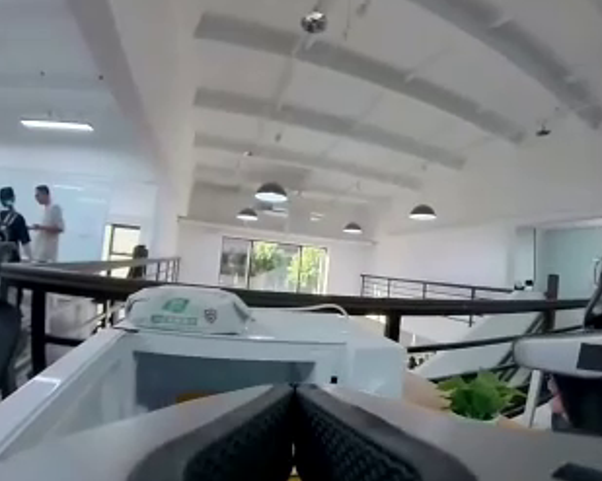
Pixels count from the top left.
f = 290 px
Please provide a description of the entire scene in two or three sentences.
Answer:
A white, box-shaped appliance resembling a microwave stands in front of the dark gripper, with a white package bearing a green logo resting on top of it. Behind it are dark railings, a bright, high-ceilinged white interior with hanging dome lamps, and a window through which greenery is visible. Two people are at the left, and a leafy green plant is at the lower right.
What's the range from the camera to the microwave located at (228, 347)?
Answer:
41 cm
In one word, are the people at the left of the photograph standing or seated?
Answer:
Standing
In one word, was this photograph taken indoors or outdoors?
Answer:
Indoors
